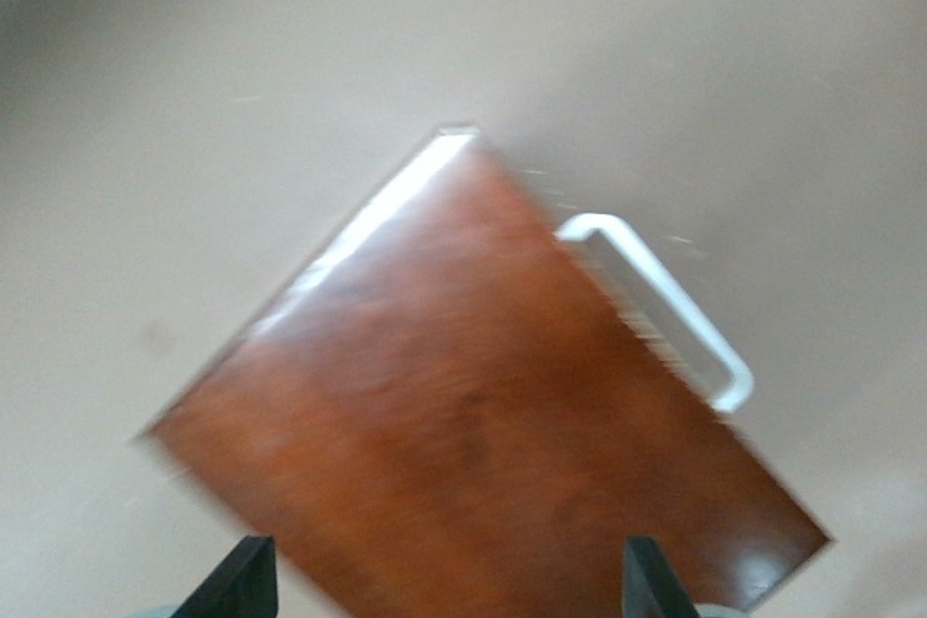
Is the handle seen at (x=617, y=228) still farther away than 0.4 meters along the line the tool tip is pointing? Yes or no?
no

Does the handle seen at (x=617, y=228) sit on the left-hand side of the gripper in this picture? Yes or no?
no

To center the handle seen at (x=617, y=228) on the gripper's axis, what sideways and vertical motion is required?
right: 0.093 meters, then up: 0.111 meters

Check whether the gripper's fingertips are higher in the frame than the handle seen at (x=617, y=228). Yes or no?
no

